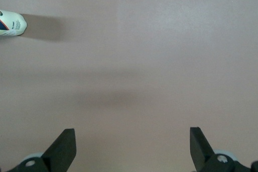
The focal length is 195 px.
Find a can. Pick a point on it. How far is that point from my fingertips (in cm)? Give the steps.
Where the fingertips would meet: pixel (132, 131), depth ≈ 16.4 cm
Can: pixel (5, 23), depth ≈ 52.7 cm
Ahead = object depth − fingertip depth = 52.7 − 16.4 = 36.3 cm
Right of the fingertips ≈ -37.4 cm
Down from the fingertips ≈ -16.0 cm
Total distance = √(ahead² + right² + down²) = √(36.3² + (-37.4)² + (-16.0)²) = 54.5 cm
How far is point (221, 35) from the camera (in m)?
0.629
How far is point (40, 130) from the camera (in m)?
0.674
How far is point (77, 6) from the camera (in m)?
0.626
